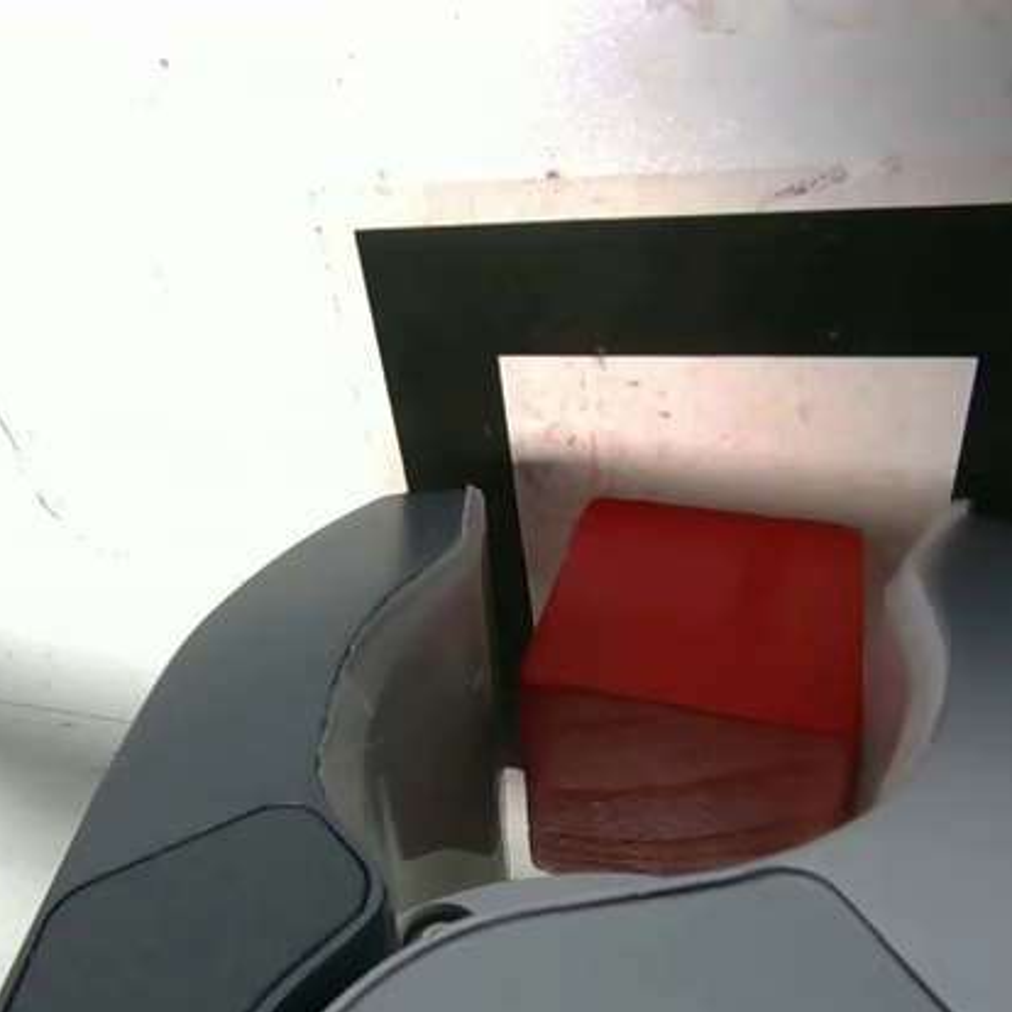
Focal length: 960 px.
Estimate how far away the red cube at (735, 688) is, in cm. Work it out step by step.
Real size ≈ 3.9 cm
Endpoints: (522, 682), (859, 693)
Apparent size = √((859 - 522)² + (693 - 682)²) = 337 px
Depth = focal length × real size / apparent size = 960 × 3.9 / 337 = 11.1 cm
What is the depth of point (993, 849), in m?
0.063
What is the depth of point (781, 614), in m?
0.122
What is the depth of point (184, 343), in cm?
15.0
